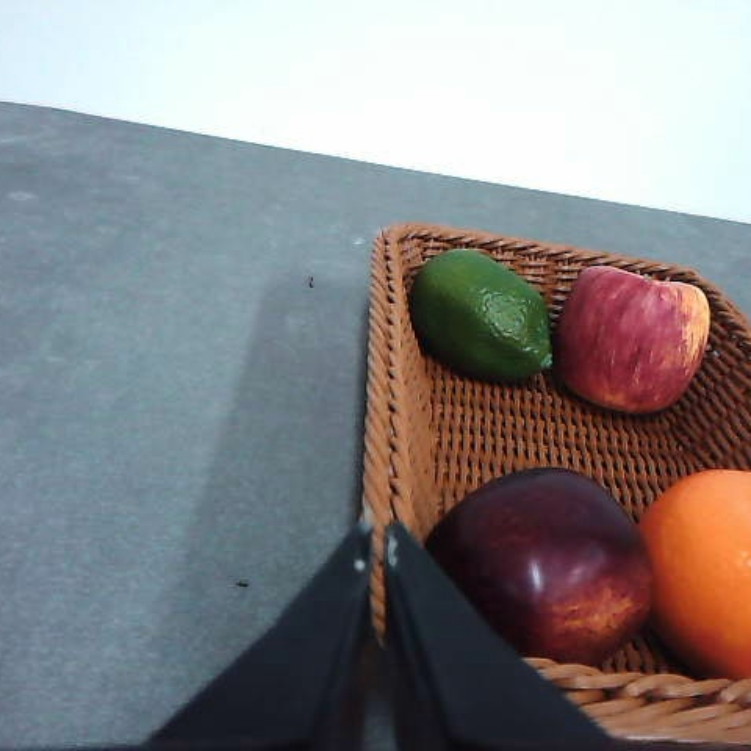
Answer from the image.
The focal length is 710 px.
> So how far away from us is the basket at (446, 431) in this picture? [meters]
0.334
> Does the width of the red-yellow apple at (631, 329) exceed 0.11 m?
No.
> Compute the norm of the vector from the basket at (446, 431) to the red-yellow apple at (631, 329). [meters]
0.098
